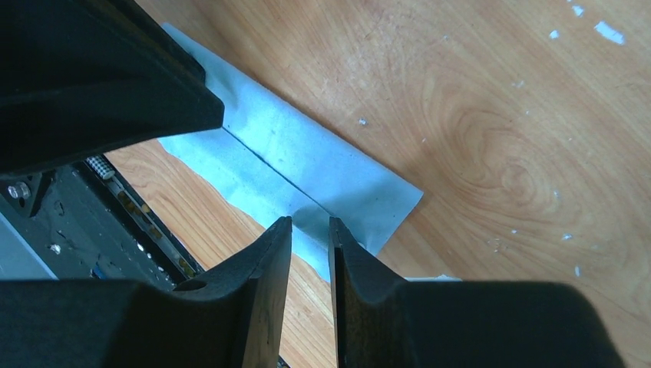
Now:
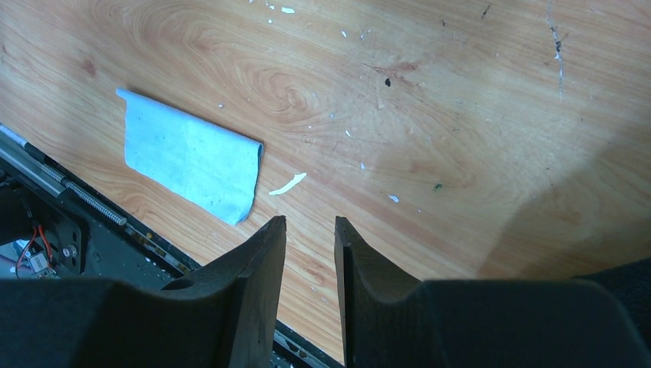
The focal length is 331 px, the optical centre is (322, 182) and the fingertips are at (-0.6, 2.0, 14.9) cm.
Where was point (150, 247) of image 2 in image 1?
[141, 220]
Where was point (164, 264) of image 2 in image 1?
[158, 253]
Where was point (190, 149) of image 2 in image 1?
[275, 156]
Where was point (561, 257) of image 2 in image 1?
out of view
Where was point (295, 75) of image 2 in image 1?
[543, 150]
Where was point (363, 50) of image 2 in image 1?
out of view
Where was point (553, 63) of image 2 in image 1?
out of view
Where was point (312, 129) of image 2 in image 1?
[515, 236]
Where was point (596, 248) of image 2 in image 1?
out of view
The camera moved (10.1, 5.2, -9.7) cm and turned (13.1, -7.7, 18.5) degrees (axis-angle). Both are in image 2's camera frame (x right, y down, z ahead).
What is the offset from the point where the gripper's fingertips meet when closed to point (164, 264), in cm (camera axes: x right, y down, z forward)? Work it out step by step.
Same point in image 1: (158, 253)
Lens distortion: small
With the camera's turn undone = (158, 253) rotated by (-13.1, 7.7, -18.5) degrees = (241, 376)
Shift in y = 376 - 264 = 112 px
Pixels from centre = 376 - 182 = 194 px
Depth = (focal length * move down - pixels from centre * move ahead) / shift = (331 * 5.2 - 194 * (-9.7)) / 112 = (1721.2 - (-1881.8)) / 112 = 3603 / 112 = 32.2 cm
Right of the camera ~ -15.5 cm
Down from the camera ~ 8.0 cm
From the fingertips = (right, down, depth) - fingertips = (-15.5, 8.0, 32.2) - (-0.6, 2.0, 14.9) = (-14.9, 6.0, 17.3) cm
Between the fingers? no
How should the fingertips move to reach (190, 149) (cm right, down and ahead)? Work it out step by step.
Same point in image 1: (275, 156)
Lens distortion: small
With the camera's turn undone = (275, 156) rotated by (-13.1, 7.7, -18.5) degrees = (325, 240)
Shift in x = 325 - 190 = 135 px
Pixels from centre = 325 - 322 = 3 px
Depth = (focal length * move right - pixels from centre * move ahead) / shift = (331 * 10.1 - 3 * (-9.7)) / 135 = (3343.1 - (-29.1)) / 135 = 3372.2 / 135 = 25.0 cm
Right of the camera = (x - centre x) * depth / focal length = (190 - 322) * 25.0 / 331 = -10.0 cm
Down from the camera = (y - centre y) * depth / focal length = (149 - 182) * 25.0 / 331 = -2.5 cm
From the fingertips = (right, down, depth) - fingertips = (-10.0, -2.5, 25.0) - (-0.6, 2.0, 14.9) = (-9.4, -4.5, 10.1) cm
Between the fingers? no
